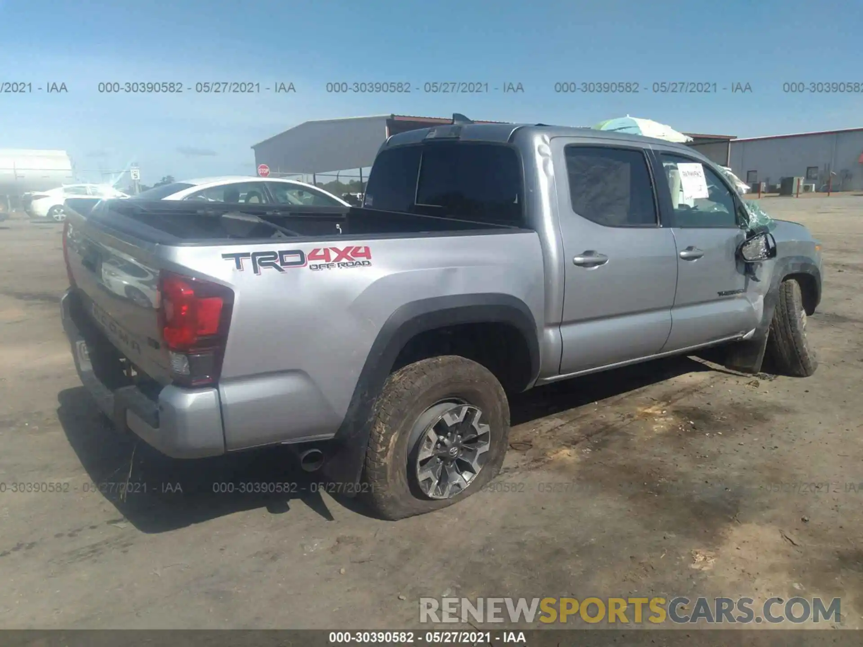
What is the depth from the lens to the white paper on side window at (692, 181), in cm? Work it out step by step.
Edges: (689, 162), (697, 199)
True size across the line of sight ≈ 25.6 cm
Size in the image = sqrt((697 - 689)^2 + (199 - 162)^2) = 38 px
Focal length ≈ 640 px
Distance from the camera = focal length * true size / size in the image = 640 * 25.6 / 38 = 431.2 cm
